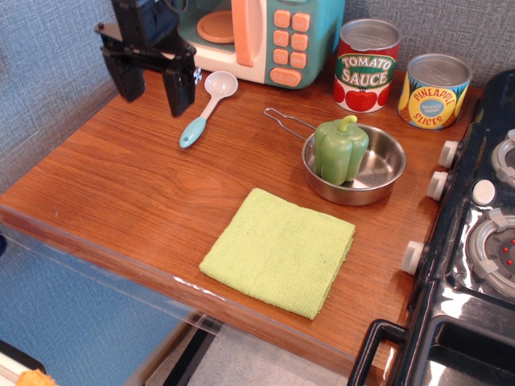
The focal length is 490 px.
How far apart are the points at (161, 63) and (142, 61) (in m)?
0.019
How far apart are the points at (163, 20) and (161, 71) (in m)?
0.041
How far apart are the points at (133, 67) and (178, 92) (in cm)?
6.8
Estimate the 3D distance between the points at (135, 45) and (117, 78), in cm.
4.9
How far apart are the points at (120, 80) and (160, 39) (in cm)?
6.1
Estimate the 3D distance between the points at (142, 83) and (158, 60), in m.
0.056
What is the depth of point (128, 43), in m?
0.404
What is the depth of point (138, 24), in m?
0.382
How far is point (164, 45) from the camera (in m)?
0.399
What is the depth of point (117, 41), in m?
0.411
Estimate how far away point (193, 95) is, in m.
0.440
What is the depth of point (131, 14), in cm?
37.8
